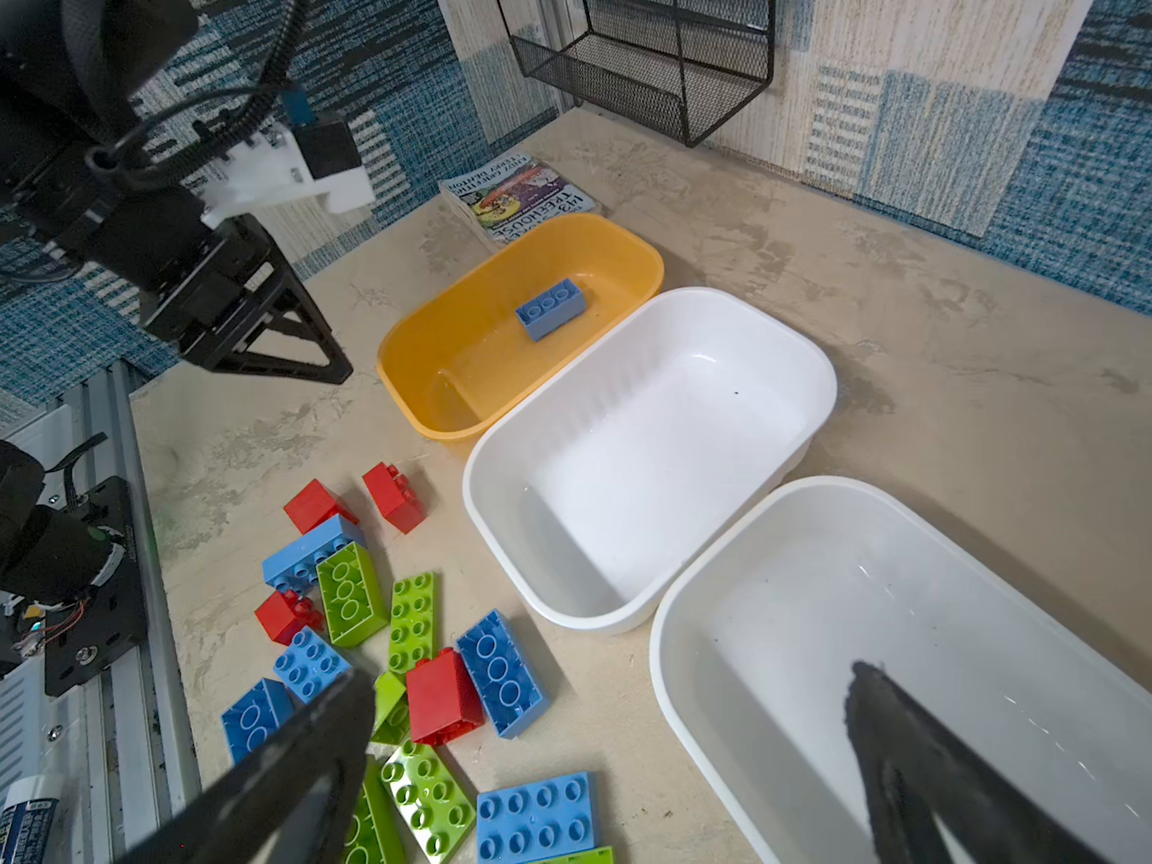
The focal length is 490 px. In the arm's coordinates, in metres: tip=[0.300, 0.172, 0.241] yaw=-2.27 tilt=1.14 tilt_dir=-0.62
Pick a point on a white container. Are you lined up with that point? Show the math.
White container: at (629, 460)
Spot straight below the gripper: (676, 784)
Error right in the image ≈ -0.018 m
Error up in the image ≈ 0.197 m
Image right, in the arm's axes = (cos(yaw), sin(yaw)) = (cos(-2.27), sin(-2.27)) = (-0.644, -0.765)
Image up, in the arm's axes = (-sin(yaw), cos(yaw)) = (0.765, -0.644)
Move = error right × image right + error up × image up = -0.018 × (-0.644, -0.765) + 0.197 × (0.765, -0.644) = (0.162, -0.113) m
New position = tip + move = (0.300, 0.172) + (0.162, -0.113) = (0.462, 0.059) m
Length of the move = √(0.162² + (-0.113)²) = 0.198 m
Lined up (within 0.02 m)? 0.198 ≥ 0.02, so no
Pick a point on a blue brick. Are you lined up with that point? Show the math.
Blue brick: at (514, 697)
Spot straight below the gripper: (676, 784)
Error right in the image ≈ -0.095 m
Error up in the image ≈ 0.043 m
Image right, in the arm's axes = (cos(yaw), sin(yaw)) = (cos(-2.27), sin(-2.27)) = (-0.644, -0.765)
Image up, in the arm's axes = (-sin(yaw), cos(yaw)) = (0.765, -0.644)
Move = error right × image right + error up × image up = -0.095 × (-0.644, -0.765) + 0.043 × (0.765, -0.644) = (0.094, 0.045) m
New position = tip + move = (0.300, 0.172) + (0.094, 0.045) = (0.394, 0.217) m
Length of the move = √(0.094² + 0.045²) = 0.104 m
Lined up (within 0.02 m)? 0.104 ≥ 0.02, so no
